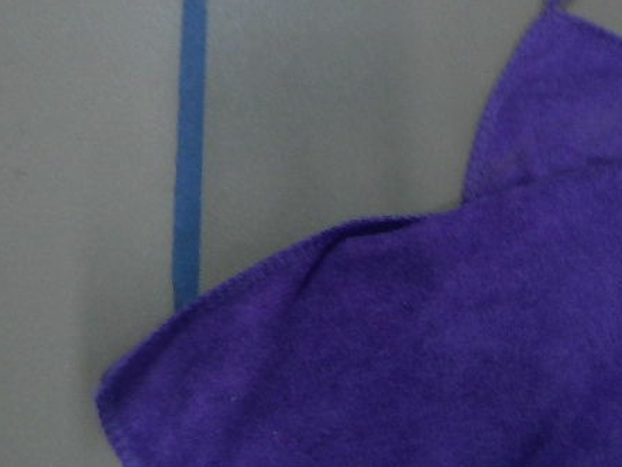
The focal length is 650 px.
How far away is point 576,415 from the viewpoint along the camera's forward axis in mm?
227

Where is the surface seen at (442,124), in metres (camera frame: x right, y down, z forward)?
(0.050, -0.042, 0.252)

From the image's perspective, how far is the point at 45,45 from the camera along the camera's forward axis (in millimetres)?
245

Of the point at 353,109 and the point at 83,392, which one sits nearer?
the point at 83,392

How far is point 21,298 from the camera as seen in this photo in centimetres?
22.7

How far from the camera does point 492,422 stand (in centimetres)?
22.7

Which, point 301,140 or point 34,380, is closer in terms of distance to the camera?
point 34,380

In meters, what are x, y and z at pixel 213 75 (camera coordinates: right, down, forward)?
(-0.038, -0.061, 0.248)

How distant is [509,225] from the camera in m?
0.234

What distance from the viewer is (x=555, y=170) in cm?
24.9

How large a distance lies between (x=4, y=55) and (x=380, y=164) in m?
0.151

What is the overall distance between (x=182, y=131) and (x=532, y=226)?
0.431 ft

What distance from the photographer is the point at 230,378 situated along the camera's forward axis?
22.3cm

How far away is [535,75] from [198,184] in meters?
0.137

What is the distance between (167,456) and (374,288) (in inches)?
3.54

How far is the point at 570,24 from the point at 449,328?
13.0 centimetres

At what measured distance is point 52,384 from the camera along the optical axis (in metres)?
0.223

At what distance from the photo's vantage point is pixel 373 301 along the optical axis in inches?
9.14

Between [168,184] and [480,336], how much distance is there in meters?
0.123

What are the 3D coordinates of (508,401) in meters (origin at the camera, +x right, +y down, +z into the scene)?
(0.066, 0.056, 0.228)
